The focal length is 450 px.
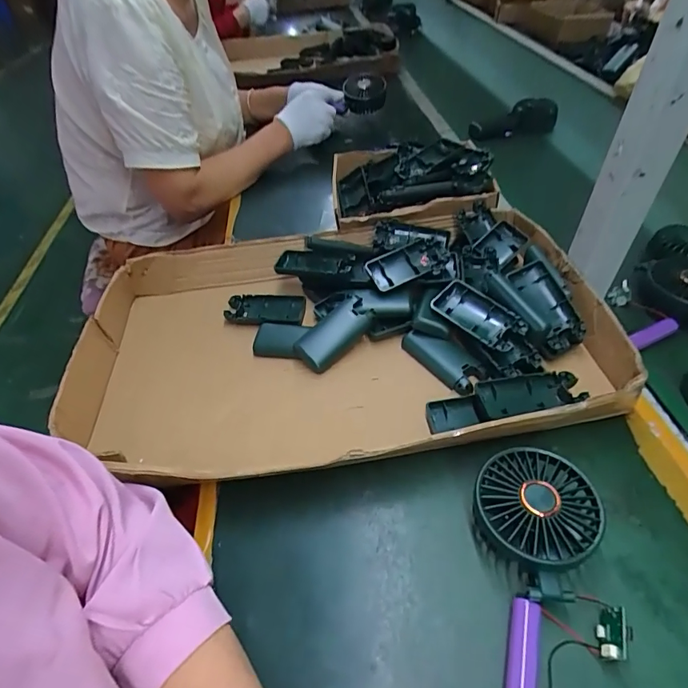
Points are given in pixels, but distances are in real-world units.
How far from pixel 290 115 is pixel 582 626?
0.907 m

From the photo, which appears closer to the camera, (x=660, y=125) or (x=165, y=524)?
(x=165, y=524)

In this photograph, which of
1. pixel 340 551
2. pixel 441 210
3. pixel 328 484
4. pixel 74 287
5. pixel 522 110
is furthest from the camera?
pixel 74 287

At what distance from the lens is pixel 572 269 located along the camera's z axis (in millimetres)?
473

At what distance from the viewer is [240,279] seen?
0.583 meters

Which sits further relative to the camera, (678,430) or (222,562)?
(678,430)

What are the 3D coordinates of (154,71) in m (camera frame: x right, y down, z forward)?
(-0.262, -0.375, 0.616)

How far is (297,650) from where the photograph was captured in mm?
311

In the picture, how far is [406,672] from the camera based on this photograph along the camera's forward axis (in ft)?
0.973

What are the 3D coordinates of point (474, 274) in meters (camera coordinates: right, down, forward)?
(0.152, -0.082, 0.524)

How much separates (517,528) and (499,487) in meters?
0.032

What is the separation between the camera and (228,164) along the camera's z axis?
79.3 centimetres

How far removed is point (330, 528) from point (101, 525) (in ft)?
0.558

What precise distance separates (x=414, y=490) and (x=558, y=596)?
0.126 metres

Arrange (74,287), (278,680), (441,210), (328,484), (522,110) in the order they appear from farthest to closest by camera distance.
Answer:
(74,287)
(522,110)
(441,210)
(328,484)
(278,680)

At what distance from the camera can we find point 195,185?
26.90 inches

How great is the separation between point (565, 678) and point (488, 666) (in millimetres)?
48

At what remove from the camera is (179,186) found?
680 millimetres

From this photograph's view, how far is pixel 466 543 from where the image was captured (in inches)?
13.81

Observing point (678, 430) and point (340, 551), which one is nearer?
point (340, 551)

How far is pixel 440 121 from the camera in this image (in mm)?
928

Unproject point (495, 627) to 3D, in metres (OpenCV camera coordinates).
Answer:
(0.105, 0.197, 0.311)

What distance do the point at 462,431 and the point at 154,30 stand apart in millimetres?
664
